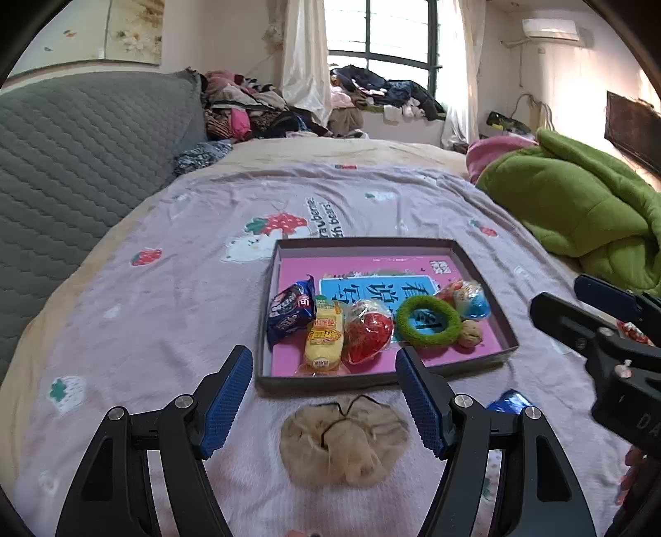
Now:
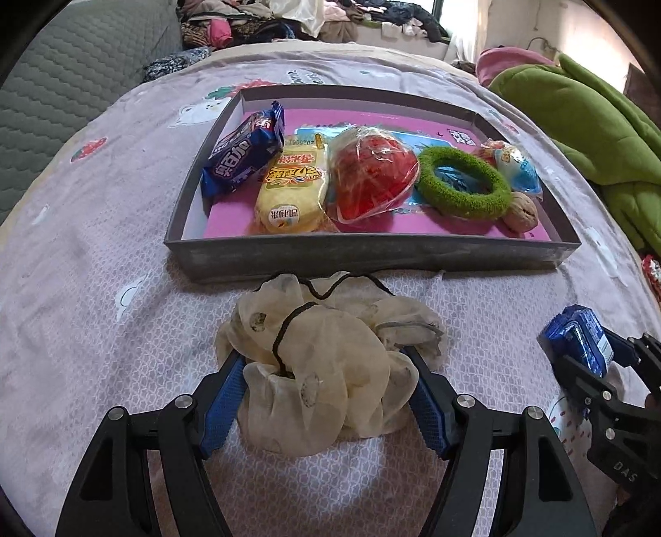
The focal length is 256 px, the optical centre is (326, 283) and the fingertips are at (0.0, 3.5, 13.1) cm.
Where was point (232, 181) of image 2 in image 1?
[286, 331]
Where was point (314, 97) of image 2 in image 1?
[331, 246]
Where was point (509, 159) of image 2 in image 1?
[463, 297]
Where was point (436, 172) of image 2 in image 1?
[412, 314]
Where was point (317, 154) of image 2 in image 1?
[337, 318]
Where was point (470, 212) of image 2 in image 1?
[428, 346]
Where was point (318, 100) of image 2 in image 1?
[334, 249]
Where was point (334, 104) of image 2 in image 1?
[346, 252]
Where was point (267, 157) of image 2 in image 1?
[307, 321]
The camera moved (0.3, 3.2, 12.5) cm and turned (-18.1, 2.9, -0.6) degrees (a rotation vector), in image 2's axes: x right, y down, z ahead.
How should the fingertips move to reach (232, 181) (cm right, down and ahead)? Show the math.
Match in image 1: (286, 331)
Lens distortion: too large to triangulate
Depth by eye ~ 14.7 cm
Right of the camera ~ -6.0 cm
Down from the camera ~ -6.6 cm
From the fingertips = (right, down, depth) - fingertips = (-6.0, -6.6, 14.7) - (0.0, 3.5, 13.1) = (-6.0, -10.1, 1.6) cm
Would closing now pinch that exact spot? no
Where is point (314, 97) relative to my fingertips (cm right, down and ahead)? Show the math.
Match in image 1: (331, 246)
Lens distortion: too large to triangulate
Depth by eye ~ 22.9 cm
Right of the camera ~ -1.4 cm
Down from the camera ~ -20.7 cm
From the fingertips = (right, down, depth) - fingertips = (-1.4, -20.7, 22.9) - (0.0, 3.5, 13.1) = (-1.4, -24.2, 9.8) cm
Would closing now pinch that exact spot? no
